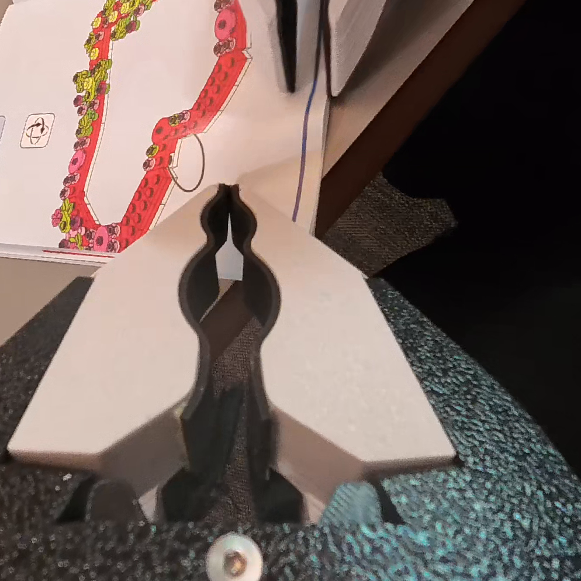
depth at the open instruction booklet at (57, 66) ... 188 millimetres.
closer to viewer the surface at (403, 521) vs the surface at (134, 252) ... The surface at (403, 521).
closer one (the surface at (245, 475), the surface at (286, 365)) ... The surface at (286, 365).
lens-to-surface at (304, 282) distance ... 97 millimetres.
